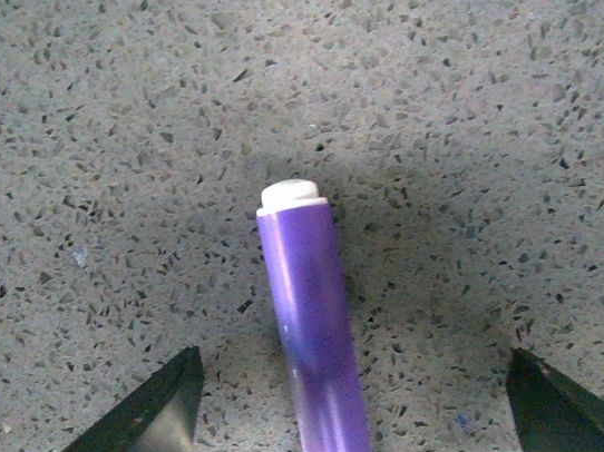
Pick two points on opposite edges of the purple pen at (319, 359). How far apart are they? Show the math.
True span ≈ 1.5 cm
Opposite edges: (286, 366), (354, 353)
Span in the image = √((354 - 286)² + (366 - 353)²) = 69 px
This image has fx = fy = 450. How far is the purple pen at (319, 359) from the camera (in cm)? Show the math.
Depth = focal length × true span / span in the image = 450 × 1.5 / 69 = 9.8 cm
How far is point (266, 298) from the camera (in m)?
0.104
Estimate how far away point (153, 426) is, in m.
0.075
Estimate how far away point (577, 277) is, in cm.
10.1
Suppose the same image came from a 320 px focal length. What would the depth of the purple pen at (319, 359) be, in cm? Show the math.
Depth = focal length × true span / span in the image = 320 × 1.5 / 69 = 7.0 cm
